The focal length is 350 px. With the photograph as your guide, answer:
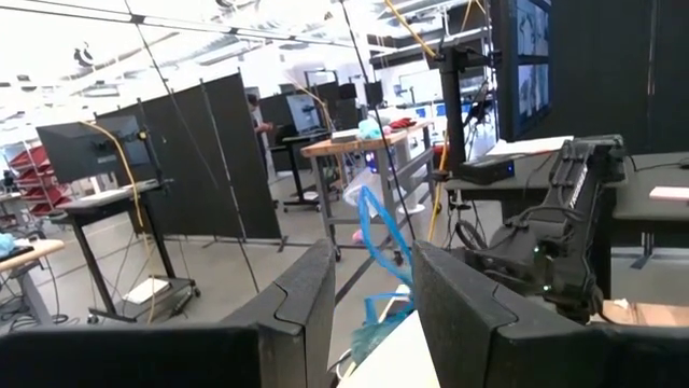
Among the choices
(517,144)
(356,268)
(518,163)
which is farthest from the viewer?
(356,268)

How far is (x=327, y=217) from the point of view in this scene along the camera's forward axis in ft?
9.640

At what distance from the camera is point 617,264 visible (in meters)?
2.168

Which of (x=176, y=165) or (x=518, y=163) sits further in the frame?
(x=176, y=165)

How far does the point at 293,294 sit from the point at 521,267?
18.35 inches

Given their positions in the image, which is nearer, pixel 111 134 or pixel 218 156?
pixel 111 134

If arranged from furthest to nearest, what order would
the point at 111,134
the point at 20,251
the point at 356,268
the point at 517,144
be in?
the point at 356,268
the point at 111,134
the point at 20,251
the point at 517,144

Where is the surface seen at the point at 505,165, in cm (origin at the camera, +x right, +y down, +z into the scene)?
(45.5, -9.2, 100.0)

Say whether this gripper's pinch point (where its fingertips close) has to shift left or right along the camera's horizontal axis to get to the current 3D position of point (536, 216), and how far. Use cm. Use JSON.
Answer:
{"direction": "right", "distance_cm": 29.3}

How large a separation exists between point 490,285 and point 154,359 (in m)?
0.064

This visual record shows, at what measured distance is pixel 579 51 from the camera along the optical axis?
75.89 inches

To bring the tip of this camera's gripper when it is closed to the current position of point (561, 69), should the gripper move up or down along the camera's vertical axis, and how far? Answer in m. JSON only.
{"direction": "up", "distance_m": 0.757}

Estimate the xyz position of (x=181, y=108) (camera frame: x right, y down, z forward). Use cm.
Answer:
(-163.9, -88.0, 342.4)

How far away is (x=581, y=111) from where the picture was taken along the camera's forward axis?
79.25 inches

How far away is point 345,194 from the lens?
2981 mm

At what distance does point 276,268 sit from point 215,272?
596 mm

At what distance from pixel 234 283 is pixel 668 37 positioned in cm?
322.9

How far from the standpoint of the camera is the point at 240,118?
130.41 inches

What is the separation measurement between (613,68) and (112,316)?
11.737 feet

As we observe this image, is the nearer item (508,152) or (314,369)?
(314,369)

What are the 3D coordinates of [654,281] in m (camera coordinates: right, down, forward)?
(1.731, 0.475, 1.946)

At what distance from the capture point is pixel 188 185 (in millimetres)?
3694

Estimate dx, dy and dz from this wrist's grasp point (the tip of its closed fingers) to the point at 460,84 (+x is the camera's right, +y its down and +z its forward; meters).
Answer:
(0.331, -0.360, 0.940)

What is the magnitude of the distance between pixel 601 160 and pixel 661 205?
377mm

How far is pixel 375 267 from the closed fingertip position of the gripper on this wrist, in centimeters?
269.7

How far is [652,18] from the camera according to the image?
177.0 cm

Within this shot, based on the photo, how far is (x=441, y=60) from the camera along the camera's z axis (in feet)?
3.378
